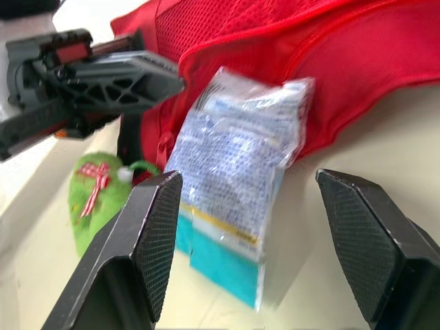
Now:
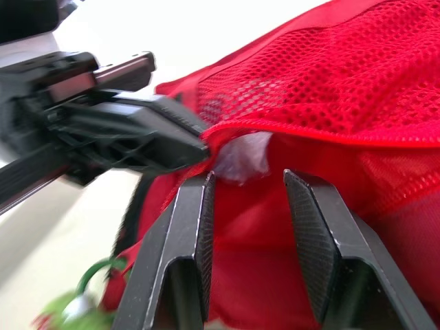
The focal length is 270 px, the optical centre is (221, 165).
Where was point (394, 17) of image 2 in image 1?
out of view
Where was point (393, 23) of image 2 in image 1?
out of view
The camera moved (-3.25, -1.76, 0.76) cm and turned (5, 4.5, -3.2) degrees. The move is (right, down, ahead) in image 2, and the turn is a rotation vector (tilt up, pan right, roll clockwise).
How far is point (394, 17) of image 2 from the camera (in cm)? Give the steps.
Same point in image 1: out of view, so can't triangulate
Depth by eye ≈ 12.7 cm
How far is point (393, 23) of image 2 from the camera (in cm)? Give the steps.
Same point in image 1: out of view, so can't triangulate
Depth by eye ≈ 12.6 cm
